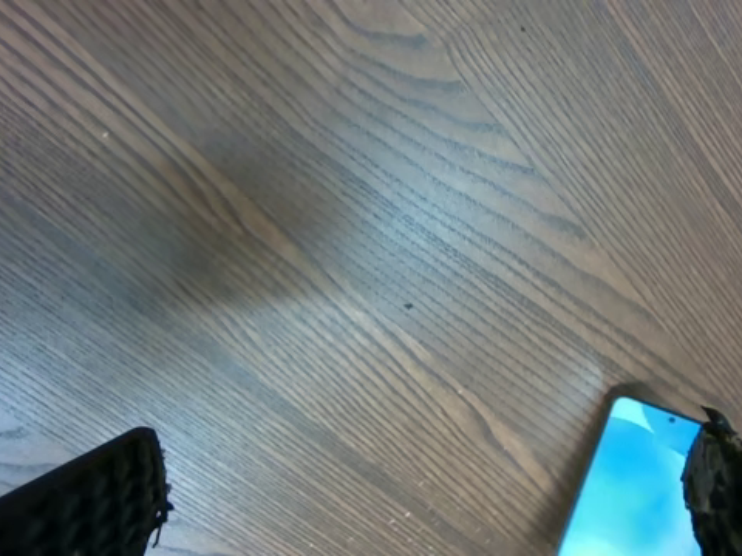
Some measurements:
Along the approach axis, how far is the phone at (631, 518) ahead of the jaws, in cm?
17.2
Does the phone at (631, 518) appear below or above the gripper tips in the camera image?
below
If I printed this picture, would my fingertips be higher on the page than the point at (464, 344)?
no
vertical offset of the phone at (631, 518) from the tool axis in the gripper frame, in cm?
down by 23.5
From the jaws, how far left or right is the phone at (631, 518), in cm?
right by 15.7
